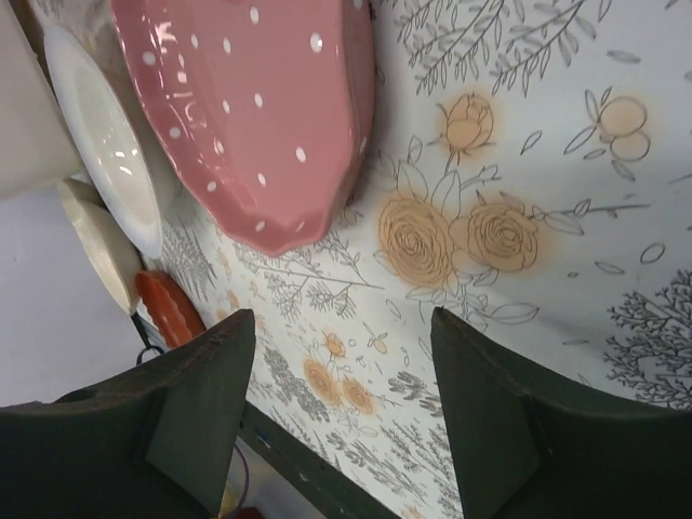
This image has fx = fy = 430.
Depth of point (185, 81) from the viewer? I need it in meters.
Its depth is about 0.243 m.
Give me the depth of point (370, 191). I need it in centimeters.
18.5 cm, roughly.
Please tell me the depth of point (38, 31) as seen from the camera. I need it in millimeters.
I'd say 437 mm.
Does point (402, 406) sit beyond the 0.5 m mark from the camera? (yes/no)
no
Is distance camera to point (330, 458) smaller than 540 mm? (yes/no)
yes
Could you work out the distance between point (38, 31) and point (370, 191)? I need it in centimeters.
About 46.6 cm, straight-line.
